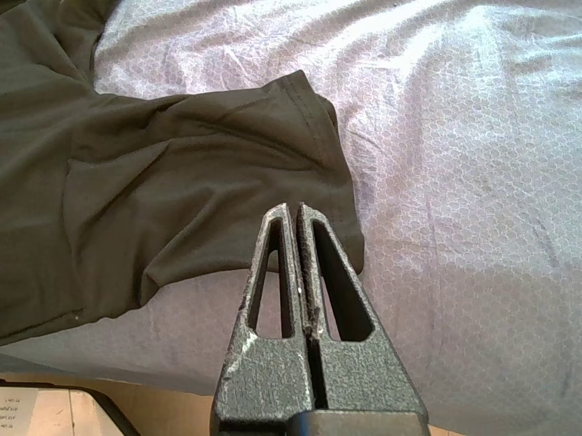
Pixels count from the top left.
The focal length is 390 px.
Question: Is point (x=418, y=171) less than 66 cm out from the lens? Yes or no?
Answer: yes

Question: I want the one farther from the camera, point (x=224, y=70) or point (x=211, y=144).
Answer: point (x=224, y=70)

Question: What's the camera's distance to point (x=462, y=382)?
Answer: 26.6 cm

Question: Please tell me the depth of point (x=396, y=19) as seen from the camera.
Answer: 31.8 cm

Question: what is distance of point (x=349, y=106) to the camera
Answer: 30.2 cm

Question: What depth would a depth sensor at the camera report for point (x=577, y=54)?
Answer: 32.8 cm

